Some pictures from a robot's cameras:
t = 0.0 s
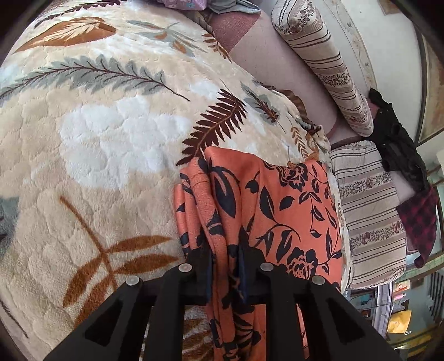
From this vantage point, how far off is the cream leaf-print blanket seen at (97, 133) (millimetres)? about 101 millimeters
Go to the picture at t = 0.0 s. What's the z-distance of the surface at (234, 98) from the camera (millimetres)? about 266 millimeters
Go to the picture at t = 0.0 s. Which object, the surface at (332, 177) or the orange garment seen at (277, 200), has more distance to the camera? the surface at (332, 177)
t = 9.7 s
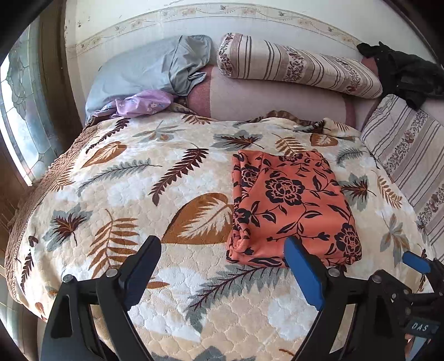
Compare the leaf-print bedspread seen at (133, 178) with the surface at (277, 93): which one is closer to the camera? the leaf-print bedspread seen at (133, 178)
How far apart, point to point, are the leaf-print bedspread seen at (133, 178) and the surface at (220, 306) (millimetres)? about 334 millimeters
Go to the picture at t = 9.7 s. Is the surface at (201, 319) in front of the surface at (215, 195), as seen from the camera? yes
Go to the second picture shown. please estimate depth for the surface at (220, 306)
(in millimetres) about 193 millimeters
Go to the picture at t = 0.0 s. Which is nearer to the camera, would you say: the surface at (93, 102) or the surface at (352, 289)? the surface at (93, 102)
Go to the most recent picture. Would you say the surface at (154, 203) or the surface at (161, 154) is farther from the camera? the surface at (161, 154)
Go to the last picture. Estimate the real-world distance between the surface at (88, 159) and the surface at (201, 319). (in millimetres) about 558 millimeters
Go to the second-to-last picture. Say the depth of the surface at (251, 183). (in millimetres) about 135 millimeters
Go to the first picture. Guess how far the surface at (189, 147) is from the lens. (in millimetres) about 164 millimeters
